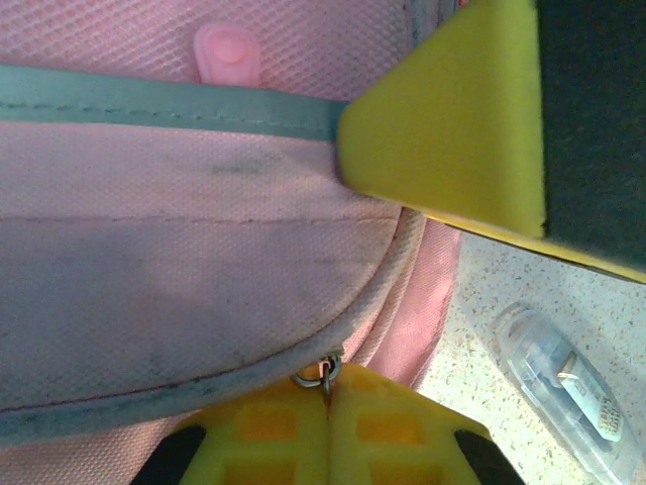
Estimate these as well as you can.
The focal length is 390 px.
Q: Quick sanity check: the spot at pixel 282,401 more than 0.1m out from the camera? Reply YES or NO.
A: NO.
